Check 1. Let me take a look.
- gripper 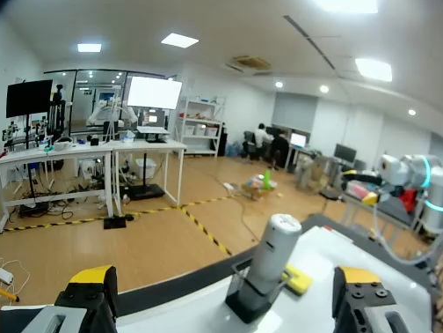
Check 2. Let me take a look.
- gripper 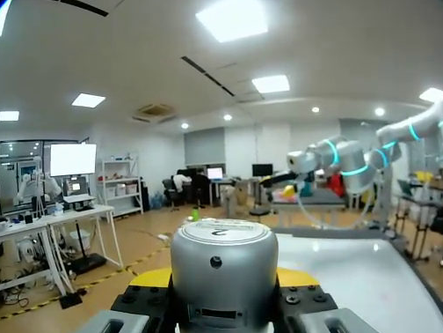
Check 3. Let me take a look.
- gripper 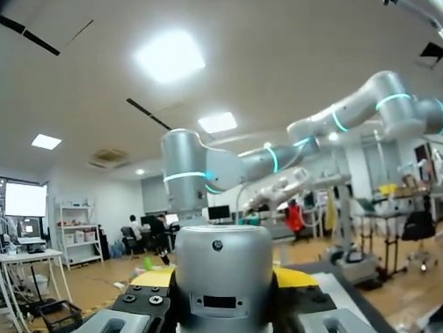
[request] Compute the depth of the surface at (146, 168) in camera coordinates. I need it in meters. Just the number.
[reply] 4.96
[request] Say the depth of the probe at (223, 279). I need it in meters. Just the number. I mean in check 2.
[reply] 0.06
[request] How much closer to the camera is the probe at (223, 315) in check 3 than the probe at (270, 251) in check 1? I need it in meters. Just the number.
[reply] 0.16
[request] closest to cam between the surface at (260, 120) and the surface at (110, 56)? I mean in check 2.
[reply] surface at (110, 56)
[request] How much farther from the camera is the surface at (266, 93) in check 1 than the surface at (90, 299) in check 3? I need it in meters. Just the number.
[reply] 4.07
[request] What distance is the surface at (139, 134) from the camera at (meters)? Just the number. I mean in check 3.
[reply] 3.35
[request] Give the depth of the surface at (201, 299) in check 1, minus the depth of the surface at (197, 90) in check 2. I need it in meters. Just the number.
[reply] -3.14
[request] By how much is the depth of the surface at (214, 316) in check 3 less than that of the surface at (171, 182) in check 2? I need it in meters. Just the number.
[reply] 5.46
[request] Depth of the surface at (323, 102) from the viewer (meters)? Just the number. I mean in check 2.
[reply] 3.55
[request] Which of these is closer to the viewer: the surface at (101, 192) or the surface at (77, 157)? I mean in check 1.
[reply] surface at (77, 157)
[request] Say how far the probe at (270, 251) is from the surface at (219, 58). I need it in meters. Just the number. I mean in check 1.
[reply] 4.59
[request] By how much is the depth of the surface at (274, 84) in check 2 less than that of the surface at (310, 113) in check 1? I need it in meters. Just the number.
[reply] 1.60
